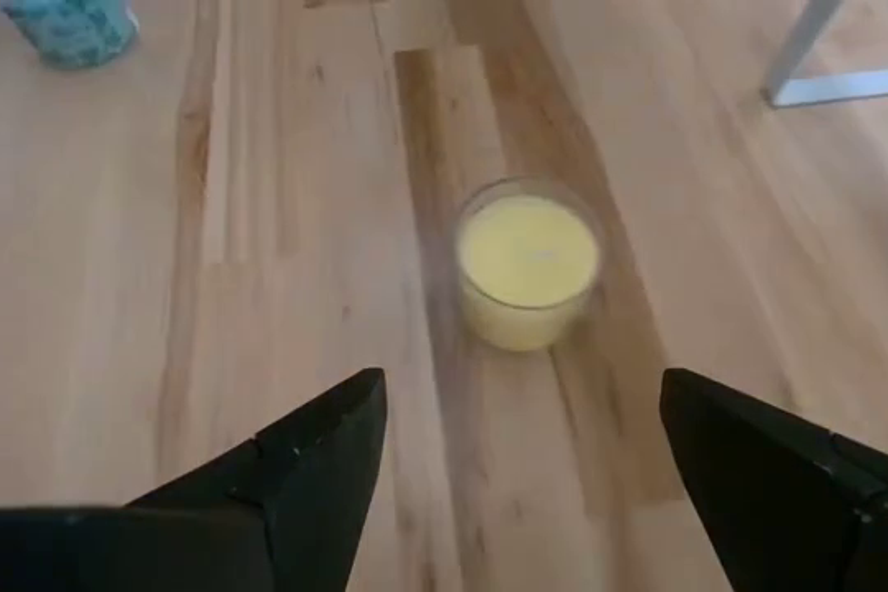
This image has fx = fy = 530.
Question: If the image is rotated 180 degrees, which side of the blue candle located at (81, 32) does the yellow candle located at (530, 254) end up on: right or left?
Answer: left

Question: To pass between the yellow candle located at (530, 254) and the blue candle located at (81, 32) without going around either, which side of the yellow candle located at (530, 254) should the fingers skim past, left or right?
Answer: left

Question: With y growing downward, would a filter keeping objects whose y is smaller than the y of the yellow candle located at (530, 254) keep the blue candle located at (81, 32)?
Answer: yes

